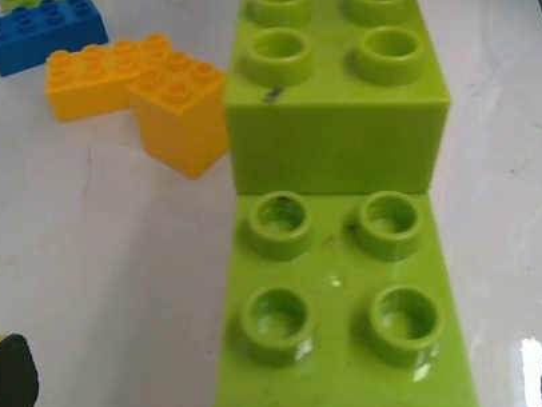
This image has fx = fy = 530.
**How far forward of the tool tip is the square brick at (x=335, y=95), along the tool axis? (Unit: meters)**
0.015 m

**Need to align with the square brick at (x=335, y=95): what's my horizontal and vertical correction?
A. right 0.008 m / down 0.045 m
B. right 0.008 m / up 0.045 m**
B. right 0.008 m / up 0.045 m

